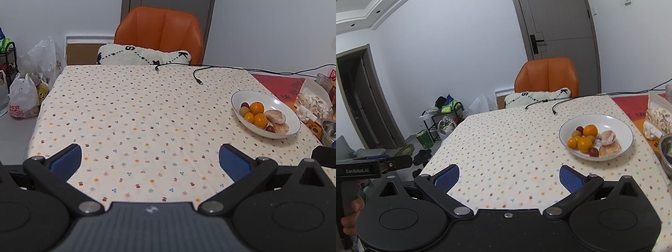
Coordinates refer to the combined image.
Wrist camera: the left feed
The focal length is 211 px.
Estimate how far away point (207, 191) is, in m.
0.308
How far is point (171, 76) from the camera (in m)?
0.678
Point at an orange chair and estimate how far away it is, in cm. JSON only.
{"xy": [159, 34], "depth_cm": 113.2}
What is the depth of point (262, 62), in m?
1.299
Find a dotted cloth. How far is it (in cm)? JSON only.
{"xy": [142, 111], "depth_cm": 49.0}
